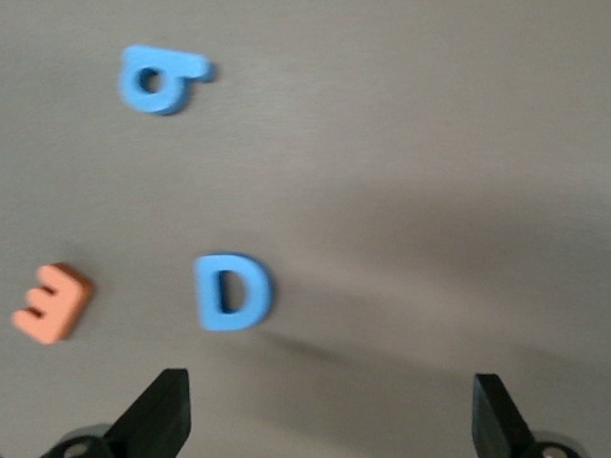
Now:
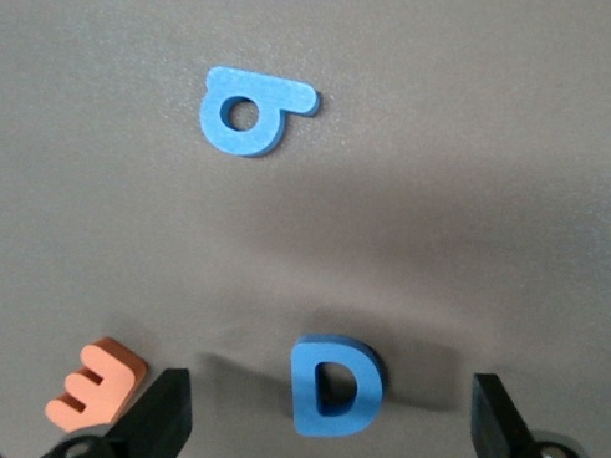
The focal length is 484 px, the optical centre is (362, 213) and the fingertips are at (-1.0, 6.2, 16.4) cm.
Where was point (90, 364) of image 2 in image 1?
[46, 281]
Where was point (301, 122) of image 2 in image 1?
[201, 86]
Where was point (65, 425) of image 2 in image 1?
[30, 329]
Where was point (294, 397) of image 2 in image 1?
[197, 297]
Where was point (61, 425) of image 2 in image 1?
[27, 329]
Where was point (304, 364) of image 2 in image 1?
[205, 271]
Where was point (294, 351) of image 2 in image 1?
[197, 261]
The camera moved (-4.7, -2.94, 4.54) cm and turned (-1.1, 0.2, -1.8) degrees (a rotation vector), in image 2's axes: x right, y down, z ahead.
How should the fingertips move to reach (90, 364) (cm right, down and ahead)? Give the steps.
Match in image 1: (46, 281)
Lens distortion: small
With the camera's turn undone = (46, 281) rotated by (1.1, -0.2, 1.8) degrees = (42, 262)
Shift in y = 262 - 364 = -102 px
Pixels from centre = 262 - 213 = 49 px
Depth = (focal length * move down - pixels from centre * move ahead) / shift = (484 * (-2.94) - 49 * 4.54) / (-102) = (-1422.96 - 222.46) / (-102) = -1645.42 / (-102) = 16.1 cm
Right of the camera: about -9.2 cm
Down from the camera: about 5.1 cm
From the fingertips = (right, down, depth) - fingertips = (-9.2, 5.1, 16.1) - (-1.0, 6.2, 16.4) = (-8.2, -1.1, -0.3) cm
Between the fingers? no
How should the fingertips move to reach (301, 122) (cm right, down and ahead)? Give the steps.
Match in image 1: (201, 86)
Lens distortion: small
With the camera's turn undone = (201, 86) rotated by (1.1, -0.2, 1.8) degrees = (202, 71)
Shift in x = 202 - 301 = -99 px
Pixels from centre = 202 - 362 = -160 px
Depth = (focal length * move right - pixels from centre * move ahead) / shift = (484 * (-4.7) - (-160) * 4.54) / (-99) = (-2274.8 - (-726.4)) / (-99) = -1548.4 / (-99) = 15.6 cm
Right of the camera = (x - centre x) * depth / focal length = (301 - 362) * 15.6 / 484 = -2.0 cm
Down from the camera = (y - centre y) * depth / focal length = (122 - 213) * 15.6 / 484 = -2.9 cm
From the fingertips = (right, down, depth) - fingertips = (-2.0, -2.9, 15.6) - (-1.0, 6.2, 16.4) = (-1.0, -9.1, -0.8) cm
Between the fingers? no
